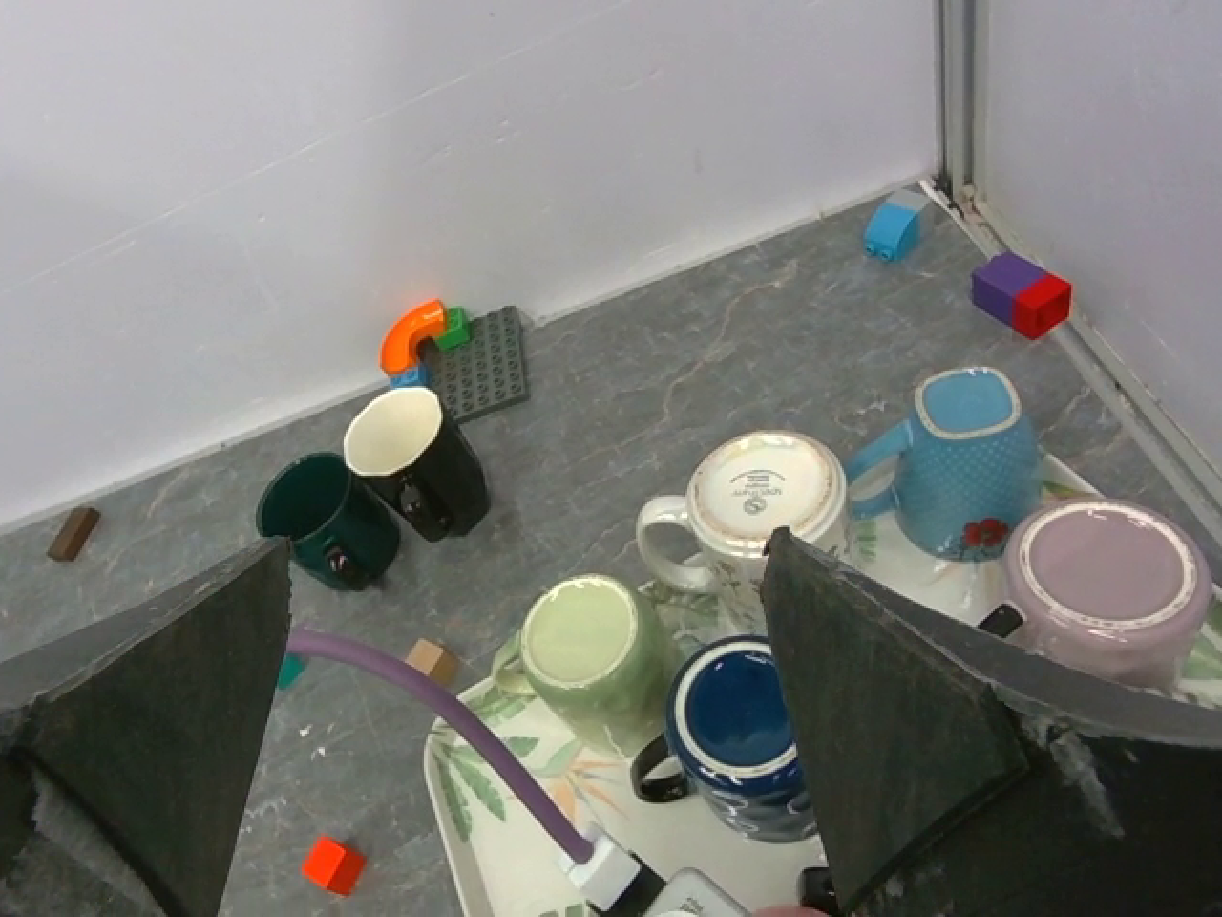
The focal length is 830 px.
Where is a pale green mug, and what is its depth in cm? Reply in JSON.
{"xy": [590, 658], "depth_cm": 45.8}
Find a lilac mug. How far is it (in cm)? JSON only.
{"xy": [1108, 583], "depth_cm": 38.1}
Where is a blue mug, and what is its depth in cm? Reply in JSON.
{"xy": [963, 491], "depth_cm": 45.9}
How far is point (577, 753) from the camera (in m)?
0.523
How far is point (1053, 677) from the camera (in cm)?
8.4
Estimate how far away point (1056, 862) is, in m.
0.066
